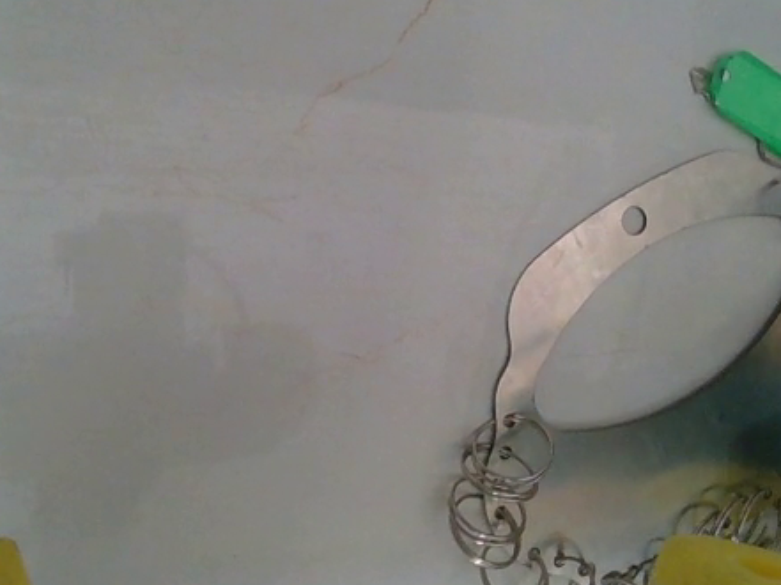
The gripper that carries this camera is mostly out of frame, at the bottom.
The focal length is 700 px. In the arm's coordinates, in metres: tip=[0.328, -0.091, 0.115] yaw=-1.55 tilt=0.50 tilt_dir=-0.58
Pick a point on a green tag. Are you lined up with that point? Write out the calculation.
Green tag: pixel (746, 91)
Spot straight below the gripper: (231, 429)
Error right in the image ~ 0.166 m
Error up in the image ~ 0.100 m
Image right, in the arm's axes = (cos(yaw), sin(yaw)) = (cos(-1.55), sin(-1.55)) = (0.021, -1.000)
Image up, in the arm's axes = (-sin(yaw), cos(yaw)) = (1.000, 0.021)
Move = error right * image right + error up * image up = 0.166 * (0.021, -1.000) + 0.100 * (1.000, 0.021) = (0.103, -0.164) m
Goal = tip + move = (0.328, -0.091) + (0.103, -0.164) = (0.431, -0.255) m
Length of the move = sqrt(0.103**2 + (-0.164)**2) = 0.194 m
Lined up (within 0.02 m)? 0.194 >= 0.02, so no
